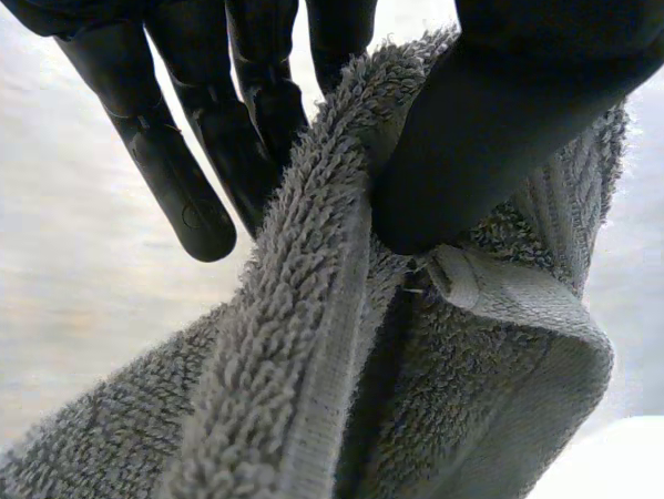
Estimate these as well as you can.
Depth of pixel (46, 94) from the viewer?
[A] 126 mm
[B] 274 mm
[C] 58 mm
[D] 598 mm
D
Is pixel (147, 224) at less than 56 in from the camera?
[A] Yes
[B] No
A
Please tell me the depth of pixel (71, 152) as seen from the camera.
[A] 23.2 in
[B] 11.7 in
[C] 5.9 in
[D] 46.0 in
A
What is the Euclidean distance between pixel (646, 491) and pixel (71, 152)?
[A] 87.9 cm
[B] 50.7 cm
A
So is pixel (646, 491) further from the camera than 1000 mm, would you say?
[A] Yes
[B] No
B
